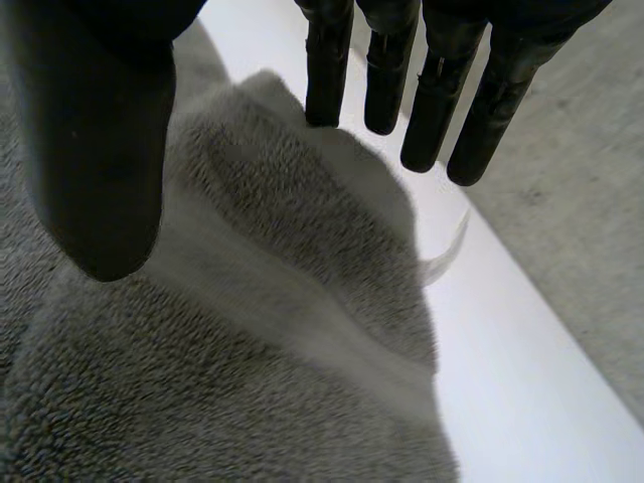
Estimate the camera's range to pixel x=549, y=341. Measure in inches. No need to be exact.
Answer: 19
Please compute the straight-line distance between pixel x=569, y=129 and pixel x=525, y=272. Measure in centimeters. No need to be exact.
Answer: 20
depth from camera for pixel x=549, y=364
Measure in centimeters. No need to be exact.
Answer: 46
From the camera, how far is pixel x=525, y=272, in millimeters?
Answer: 559
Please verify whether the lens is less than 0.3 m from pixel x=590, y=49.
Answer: No
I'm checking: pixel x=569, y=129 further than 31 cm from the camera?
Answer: Yes
